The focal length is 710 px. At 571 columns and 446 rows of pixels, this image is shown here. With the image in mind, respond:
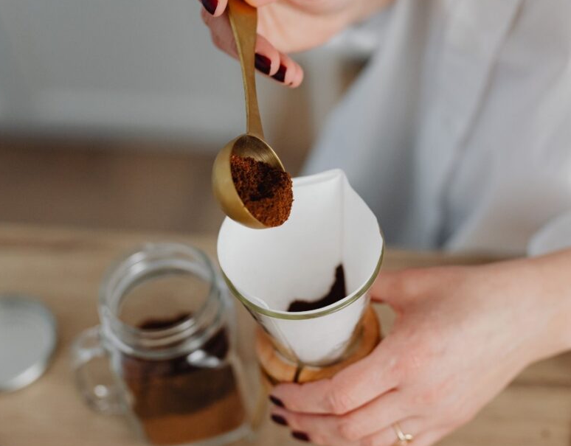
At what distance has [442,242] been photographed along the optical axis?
2.87ft

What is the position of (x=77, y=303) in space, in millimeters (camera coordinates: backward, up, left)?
(-676, -75, 194)

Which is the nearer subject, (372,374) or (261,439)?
(372,374)

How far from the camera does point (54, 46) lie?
157 cm

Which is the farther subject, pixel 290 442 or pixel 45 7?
pixel 45 7

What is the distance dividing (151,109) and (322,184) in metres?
1.29

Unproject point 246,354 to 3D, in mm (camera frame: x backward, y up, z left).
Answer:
(-607, -111, 33)

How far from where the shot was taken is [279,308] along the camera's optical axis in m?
0.48

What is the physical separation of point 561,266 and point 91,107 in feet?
4.51

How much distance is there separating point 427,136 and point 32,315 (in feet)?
1.47

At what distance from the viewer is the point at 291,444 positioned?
21.3 inches

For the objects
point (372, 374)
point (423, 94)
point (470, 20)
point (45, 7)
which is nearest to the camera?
point (372, 374)

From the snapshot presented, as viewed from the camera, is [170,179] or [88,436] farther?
[170,179]

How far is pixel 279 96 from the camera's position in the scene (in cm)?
175

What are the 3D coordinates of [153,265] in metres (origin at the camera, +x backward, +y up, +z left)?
(-0.58, -0.03, 0.11)

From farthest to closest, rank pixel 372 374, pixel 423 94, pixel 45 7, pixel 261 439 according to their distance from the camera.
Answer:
pixel 45 7
pixel 423 94
pixel 261 439
pixel 372 374

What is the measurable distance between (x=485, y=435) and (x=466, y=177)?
0.29 m

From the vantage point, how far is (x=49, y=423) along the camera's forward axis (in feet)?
1.99

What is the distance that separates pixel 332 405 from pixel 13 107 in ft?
4.89

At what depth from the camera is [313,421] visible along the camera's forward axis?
0.49 m

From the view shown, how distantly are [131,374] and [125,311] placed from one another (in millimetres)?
56

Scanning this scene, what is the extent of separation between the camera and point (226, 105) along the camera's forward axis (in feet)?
5.38

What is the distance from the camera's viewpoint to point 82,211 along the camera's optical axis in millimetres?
1680
